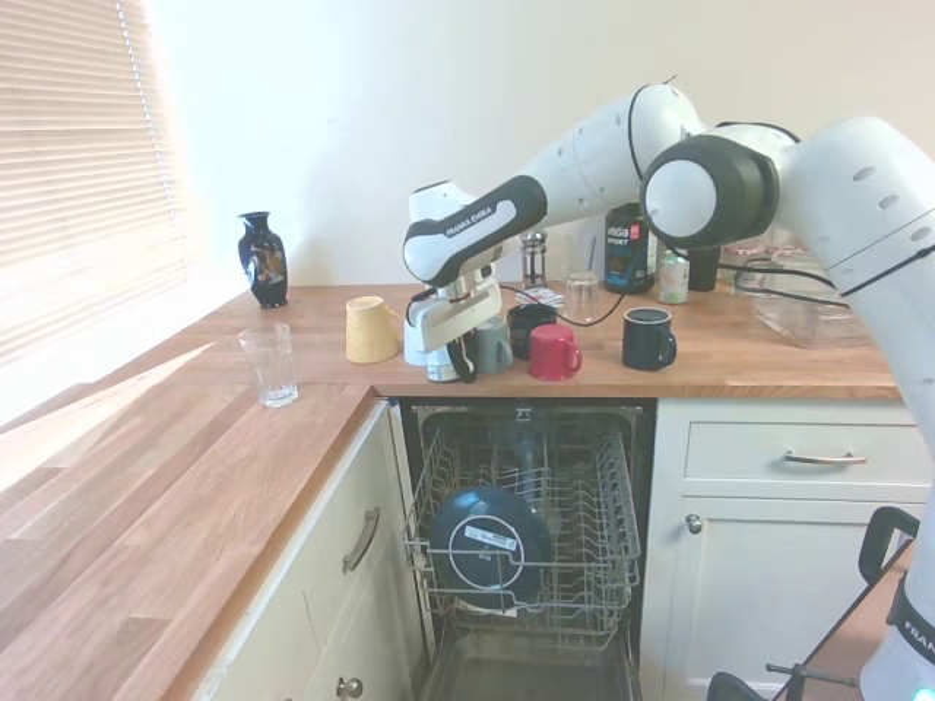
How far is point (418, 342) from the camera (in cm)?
94.8
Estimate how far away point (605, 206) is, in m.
0.692
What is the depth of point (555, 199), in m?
0.688
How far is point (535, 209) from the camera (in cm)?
69.1
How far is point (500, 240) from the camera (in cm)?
73.6
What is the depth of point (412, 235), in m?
0.813
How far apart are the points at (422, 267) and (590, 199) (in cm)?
25.4
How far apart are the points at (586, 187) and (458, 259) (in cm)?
19.9
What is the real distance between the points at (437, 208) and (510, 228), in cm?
21.8
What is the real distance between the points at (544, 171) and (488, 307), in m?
0.386
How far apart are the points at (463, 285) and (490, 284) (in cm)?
8.6
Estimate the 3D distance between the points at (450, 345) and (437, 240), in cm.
26.8
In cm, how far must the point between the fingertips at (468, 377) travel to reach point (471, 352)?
5.0
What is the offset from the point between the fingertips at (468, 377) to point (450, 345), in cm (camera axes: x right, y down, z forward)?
-3.1, -5.8, -4.6
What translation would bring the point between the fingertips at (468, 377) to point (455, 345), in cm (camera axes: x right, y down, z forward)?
-2.3, -5.8, -5.4
